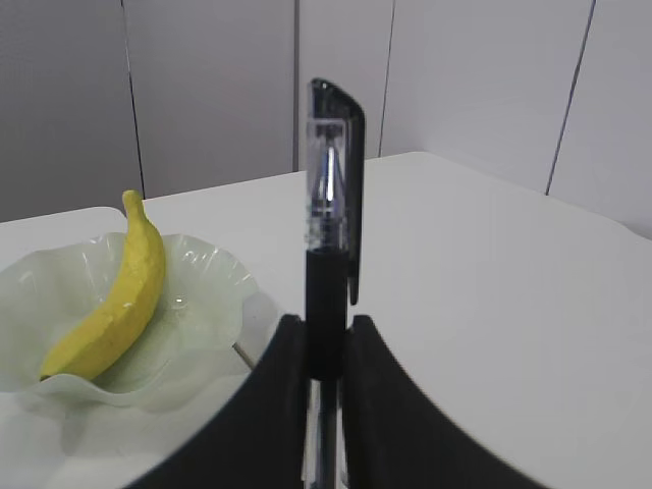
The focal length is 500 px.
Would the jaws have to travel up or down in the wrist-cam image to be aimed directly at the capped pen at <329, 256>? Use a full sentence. From the wrist cam's viewpoint, getting the tool on the capped pen at <329, 256> means going up.
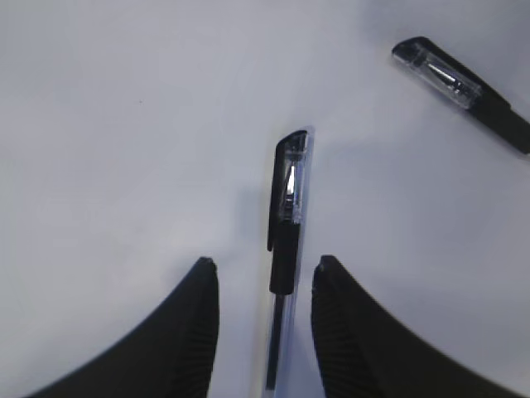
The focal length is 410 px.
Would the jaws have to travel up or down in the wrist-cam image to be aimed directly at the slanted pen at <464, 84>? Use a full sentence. From the wrist cam's viewpoint, getting the tool on the slanted pen at <464, 84> means going up.
